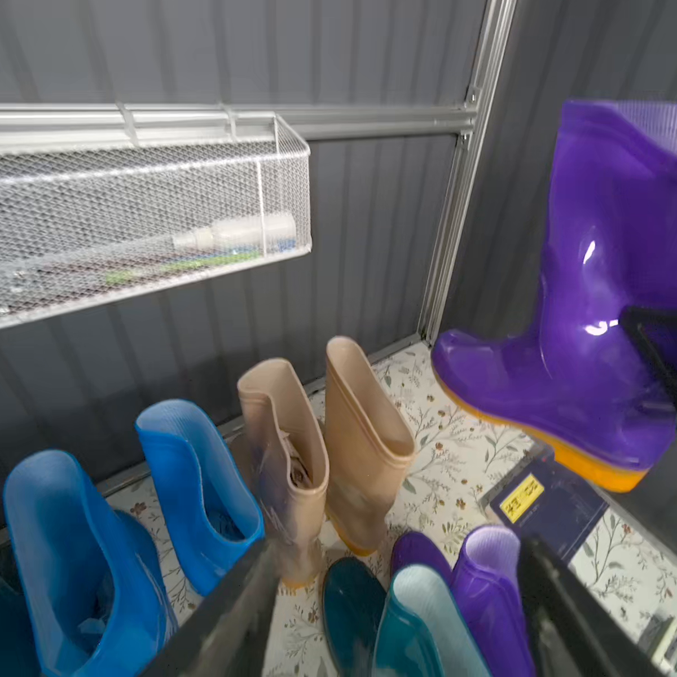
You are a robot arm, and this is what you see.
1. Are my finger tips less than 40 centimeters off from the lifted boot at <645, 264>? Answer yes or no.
yes
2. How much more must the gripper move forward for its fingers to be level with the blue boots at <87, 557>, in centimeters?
Along where the gripper points, the separation between its tips and the blue boots at <87, 557> is 16.2 centimeters.
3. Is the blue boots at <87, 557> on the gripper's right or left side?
Horizontally, the blue boots at <87, 557> is offset from the gripper to the left.
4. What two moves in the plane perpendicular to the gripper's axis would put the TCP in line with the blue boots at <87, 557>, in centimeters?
To center the blue boots at <87, 557> on the tool axis, the gripper moves 28.2 centimeters left and 23.7 centimeters down.
